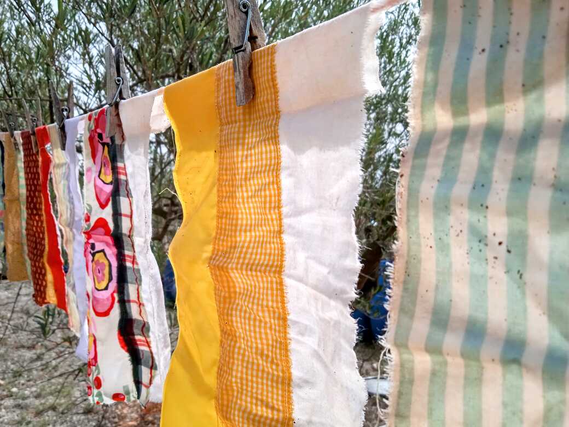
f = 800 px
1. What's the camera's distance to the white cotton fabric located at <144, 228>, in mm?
About 677 millimetres
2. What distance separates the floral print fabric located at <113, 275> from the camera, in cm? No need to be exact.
About 69 centimetres
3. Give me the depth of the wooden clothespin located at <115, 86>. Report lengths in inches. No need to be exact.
About 27 inches
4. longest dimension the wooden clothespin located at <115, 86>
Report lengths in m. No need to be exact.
About 0.08 metres
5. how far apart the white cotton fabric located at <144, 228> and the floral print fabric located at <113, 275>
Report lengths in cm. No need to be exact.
About 5 centimetres
